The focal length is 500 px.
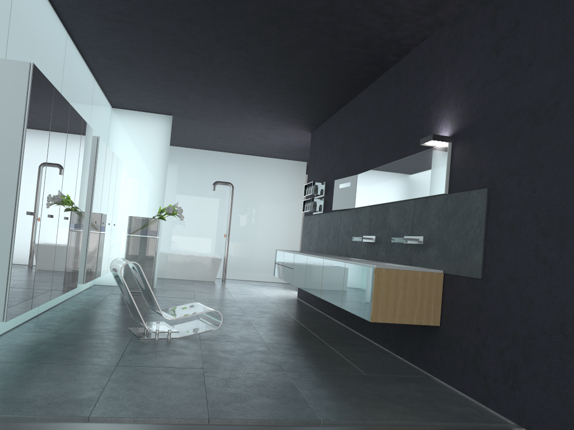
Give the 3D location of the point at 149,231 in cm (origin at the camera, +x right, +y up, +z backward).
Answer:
(-274, -11, -990)

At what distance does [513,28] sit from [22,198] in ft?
14.6

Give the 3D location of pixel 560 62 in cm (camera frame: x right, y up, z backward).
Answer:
(201, 120, -365)

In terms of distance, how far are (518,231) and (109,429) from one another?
329 cm

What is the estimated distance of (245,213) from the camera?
588 inches

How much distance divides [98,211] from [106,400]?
4.99 metres

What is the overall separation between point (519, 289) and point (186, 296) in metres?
7.13

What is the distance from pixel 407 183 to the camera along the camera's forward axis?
19.6ft

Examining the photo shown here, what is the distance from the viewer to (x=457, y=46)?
16.9 feet

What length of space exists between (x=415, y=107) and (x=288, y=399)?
384cm

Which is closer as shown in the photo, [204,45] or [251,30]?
[251,30]

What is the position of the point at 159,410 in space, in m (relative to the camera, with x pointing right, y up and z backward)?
(-0.88, -1.27, -3.41)

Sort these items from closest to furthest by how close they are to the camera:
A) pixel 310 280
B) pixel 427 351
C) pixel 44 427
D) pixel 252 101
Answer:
pixel 44 427, pixel 427 351, pixel 310 280, pixel 252 101

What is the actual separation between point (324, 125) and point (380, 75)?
3.08m

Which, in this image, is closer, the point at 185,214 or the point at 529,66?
the point at 529,66

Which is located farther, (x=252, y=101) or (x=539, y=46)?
(x=252, y=101)

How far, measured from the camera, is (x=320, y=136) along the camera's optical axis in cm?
1050

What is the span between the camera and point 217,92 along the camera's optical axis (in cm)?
881

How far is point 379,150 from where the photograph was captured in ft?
23.3

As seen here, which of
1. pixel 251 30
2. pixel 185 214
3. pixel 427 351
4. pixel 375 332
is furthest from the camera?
pixel 185 214

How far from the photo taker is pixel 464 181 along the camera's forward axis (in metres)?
4.79

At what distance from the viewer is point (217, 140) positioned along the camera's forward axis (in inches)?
522

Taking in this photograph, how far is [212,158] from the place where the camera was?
48.4 feet
